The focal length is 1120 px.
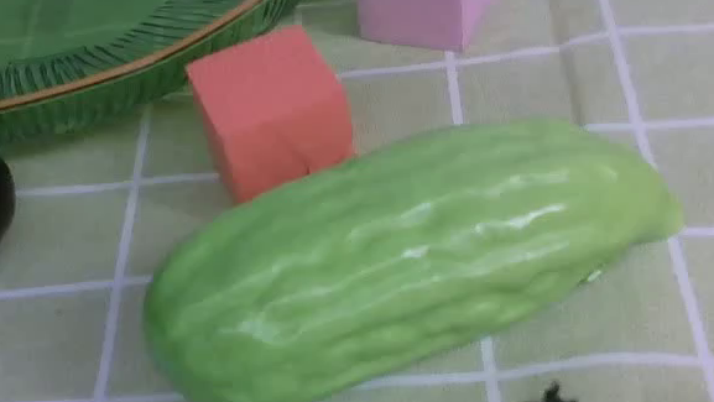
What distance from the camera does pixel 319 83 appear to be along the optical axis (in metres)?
0.29

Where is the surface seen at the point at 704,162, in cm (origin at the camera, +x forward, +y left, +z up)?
(30.8, -9.1, 1.0)

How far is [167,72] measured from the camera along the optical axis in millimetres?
320

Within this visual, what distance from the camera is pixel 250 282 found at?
0.23m

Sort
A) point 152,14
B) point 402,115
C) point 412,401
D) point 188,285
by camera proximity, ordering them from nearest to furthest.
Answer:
point 188,285
point 412,401
point 402,115
point 152,14

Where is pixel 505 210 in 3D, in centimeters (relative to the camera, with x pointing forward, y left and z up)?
(24.3, -3.1, -0.2)

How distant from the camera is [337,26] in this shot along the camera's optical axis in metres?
0.37

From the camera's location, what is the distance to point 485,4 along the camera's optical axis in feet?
1.20

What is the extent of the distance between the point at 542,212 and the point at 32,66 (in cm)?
20.5

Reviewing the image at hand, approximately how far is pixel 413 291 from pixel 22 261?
0.428 feet

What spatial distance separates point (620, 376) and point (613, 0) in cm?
14.5

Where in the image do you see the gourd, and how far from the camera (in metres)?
(399, 267), 0.237 metres

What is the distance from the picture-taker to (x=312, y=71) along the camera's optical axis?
11.73 inches

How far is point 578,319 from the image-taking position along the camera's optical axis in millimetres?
275

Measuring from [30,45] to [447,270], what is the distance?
210 millimetres

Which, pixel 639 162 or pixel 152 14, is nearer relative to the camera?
pixel 639 162

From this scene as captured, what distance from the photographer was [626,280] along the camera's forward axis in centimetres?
28.1

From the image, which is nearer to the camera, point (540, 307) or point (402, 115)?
point (540, 307)
